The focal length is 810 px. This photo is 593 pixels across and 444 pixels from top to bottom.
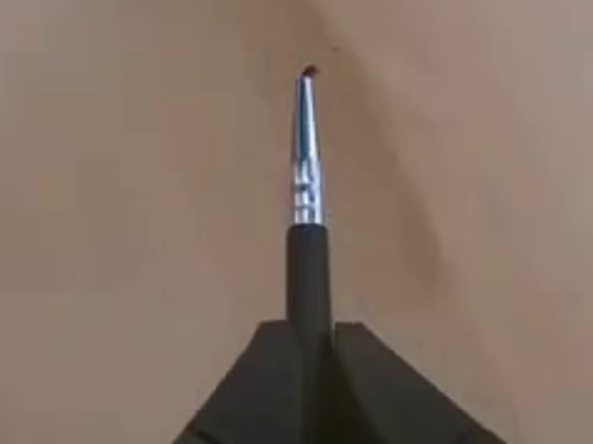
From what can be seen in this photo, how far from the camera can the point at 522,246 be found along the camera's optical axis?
0.17m

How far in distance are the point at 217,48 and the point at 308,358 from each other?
0.12 m

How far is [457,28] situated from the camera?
21.2 cm

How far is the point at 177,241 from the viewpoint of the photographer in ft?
0.55

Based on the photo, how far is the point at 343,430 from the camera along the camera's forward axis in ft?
0.27

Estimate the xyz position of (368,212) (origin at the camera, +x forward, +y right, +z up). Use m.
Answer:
(0.176, 0.015, 0.002)

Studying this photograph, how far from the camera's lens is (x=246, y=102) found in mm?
190

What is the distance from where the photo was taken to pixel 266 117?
0.619ft

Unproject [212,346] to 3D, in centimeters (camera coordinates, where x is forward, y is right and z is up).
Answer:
(15.5, -1.7, -2.4)

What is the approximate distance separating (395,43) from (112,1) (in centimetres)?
7.3

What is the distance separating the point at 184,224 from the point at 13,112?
0.05m

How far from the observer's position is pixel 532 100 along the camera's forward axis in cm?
20.0

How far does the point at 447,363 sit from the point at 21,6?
0.449 feet

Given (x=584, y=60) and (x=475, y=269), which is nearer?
(x=475, y=269)

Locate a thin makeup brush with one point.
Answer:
[306, 182]

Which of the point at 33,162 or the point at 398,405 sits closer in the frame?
the point at 398,405

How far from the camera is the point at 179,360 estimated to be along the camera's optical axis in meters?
0.15
